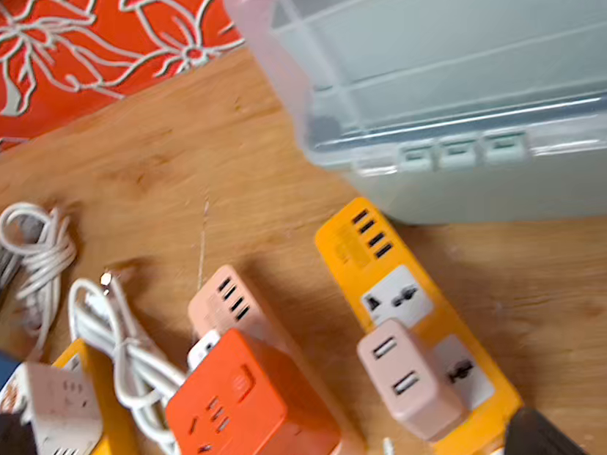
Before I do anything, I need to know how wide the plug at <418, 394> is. 28 mm
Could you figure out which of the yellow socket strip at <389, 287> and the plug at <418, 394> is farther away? the yellow socket strip
